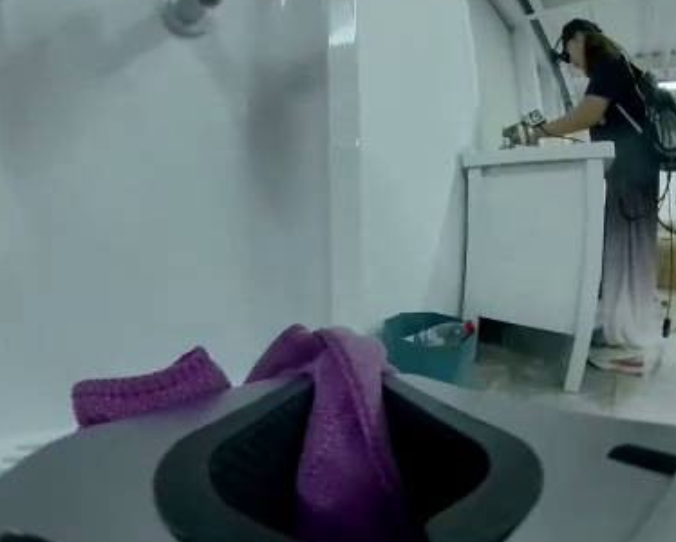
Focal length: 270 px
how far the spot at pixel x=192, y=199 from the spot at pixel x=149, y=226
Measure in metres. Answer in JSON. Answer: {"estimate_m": 0.079}
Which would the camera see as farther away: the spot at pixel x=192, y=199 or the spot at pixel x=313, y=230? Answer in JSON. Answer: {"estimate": "spot at pixel x=313, y=230"}
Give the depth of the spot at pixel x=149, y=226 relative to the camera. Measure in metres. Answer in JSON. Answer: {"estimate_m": 0.353}
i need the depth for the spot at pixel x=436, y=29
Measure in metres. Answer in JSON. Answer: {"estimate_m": 0.758}
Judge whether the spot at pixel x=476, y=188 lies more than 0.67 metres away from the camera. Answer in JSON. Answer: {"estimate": true}
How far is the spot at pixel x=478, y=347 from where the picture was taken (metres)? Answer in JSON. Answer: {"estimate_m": 1.114}
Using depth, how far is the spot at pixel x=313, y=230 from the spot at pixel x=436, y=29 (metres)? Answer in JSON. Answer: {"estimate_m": 0.940}
